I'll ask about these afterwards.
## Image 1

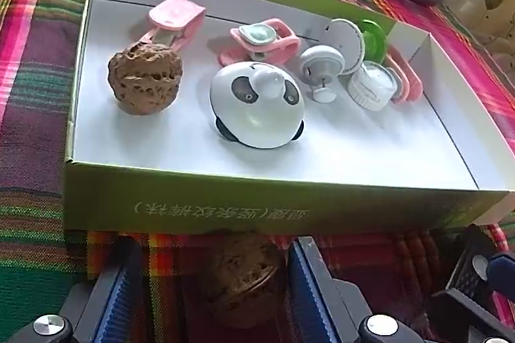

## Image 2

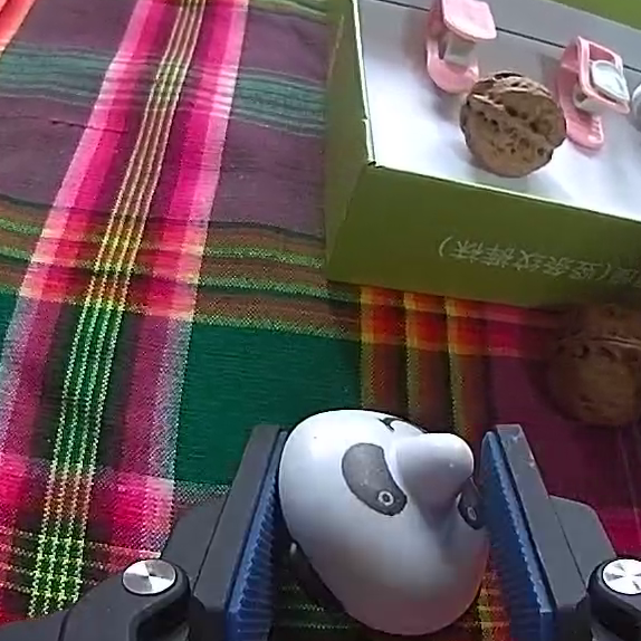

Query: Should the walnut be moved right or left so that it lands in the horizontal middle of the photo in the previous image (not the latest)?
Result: right
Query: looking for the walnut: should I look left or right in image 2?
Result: right
